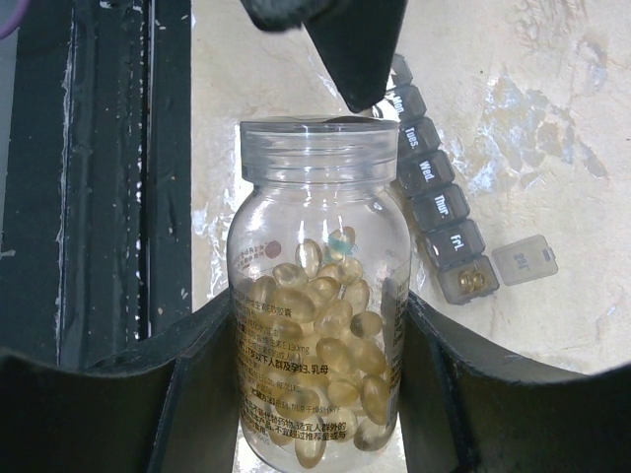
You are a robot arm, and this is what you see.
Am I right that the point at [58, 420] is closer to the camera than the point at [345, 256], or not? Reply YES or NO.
YES
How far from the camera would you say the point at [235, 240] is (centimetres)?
10.0cm
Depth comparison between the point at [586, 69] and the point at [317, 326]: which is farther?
the point at [586, 69]
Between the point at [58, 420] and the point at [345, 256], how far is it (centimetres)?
6.0cm
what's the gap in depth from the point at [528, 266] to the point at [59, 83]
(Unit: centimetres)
6.6cm
